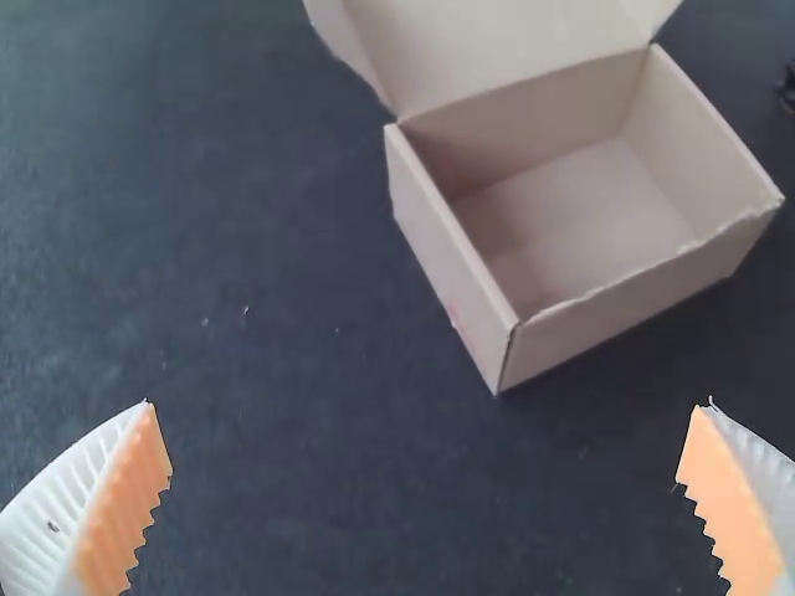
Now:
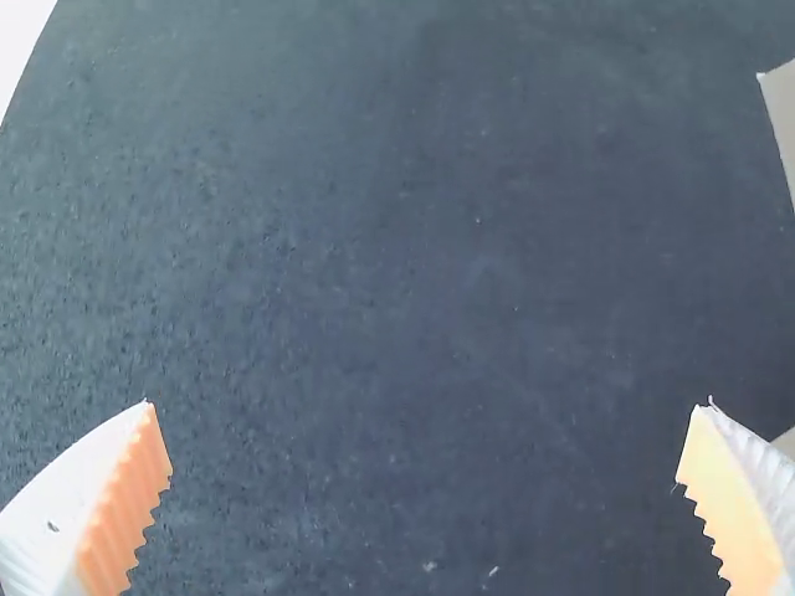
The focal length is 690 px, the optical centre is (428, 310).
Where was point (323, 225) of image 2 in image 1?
[106, 162]
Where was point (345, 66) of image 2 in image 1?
[104, 71]
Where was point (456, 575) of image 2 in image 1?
[223, 324]
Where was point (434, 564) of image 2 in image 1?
[208, 322]
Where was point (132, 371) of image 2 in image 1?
[12, 289]
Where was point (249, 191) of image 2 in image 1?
[60, 162]
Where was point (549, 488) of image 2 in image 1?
[269, 252]
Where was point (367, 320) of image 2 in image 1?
[139, 201]
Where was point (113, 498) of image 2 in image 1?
on the gripper
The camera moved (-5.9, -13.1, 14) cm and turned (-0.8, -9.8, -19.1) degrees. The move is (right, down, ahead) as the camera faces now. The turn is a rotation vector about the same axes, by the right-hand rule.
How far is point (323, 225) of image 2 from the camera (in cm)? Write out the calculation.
In image 1: (106, 162)
Lens distortion: too large to triangulate
Depth ≈ 32.5 cm
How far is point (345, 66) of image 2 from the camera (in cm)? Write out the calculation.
In image 1: (104, 71)
Lens distortion: too large to triangulate
Depth ≈ 37.1 cm
